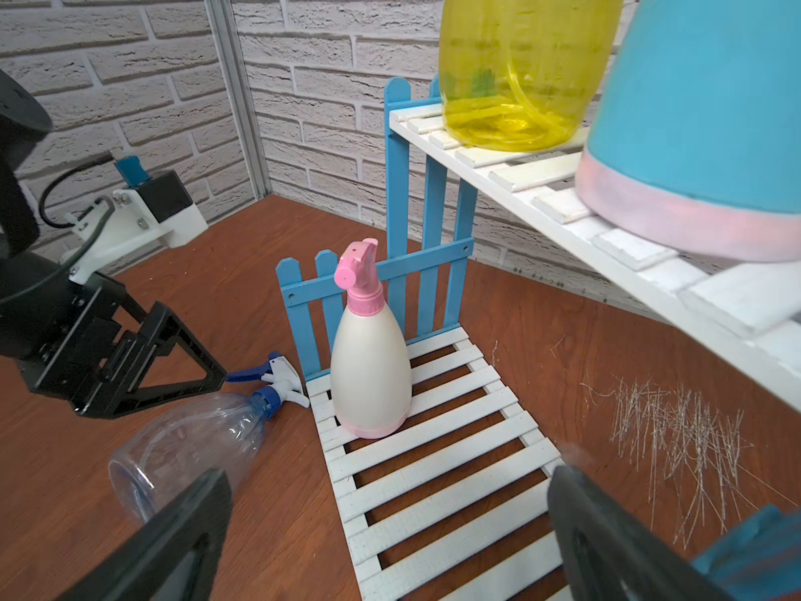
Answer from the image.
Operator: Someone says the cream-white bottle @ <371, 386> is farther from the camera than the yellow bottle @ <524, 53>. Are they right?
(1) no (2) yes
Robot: (2)
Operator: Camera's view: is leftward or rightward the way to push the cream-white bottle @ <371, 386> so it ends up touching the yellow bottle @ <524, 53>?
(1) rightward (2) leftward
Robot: (1)
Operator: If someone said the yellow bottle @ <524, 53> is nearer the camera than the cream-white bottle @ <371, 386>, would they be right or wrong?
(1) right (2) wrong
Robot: (1)
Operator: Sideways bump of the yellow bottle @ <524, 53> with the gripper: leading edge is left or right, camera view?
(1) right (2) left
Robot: (1)
